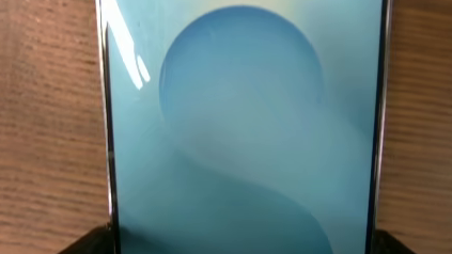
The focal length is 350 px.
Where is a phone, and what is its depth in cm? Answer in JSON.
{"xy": [244, 14], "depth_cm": 8.5}
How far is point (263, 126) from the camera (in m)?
0.089
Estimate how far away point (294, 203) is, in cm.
9.2
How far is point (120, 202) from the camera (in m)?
0.094
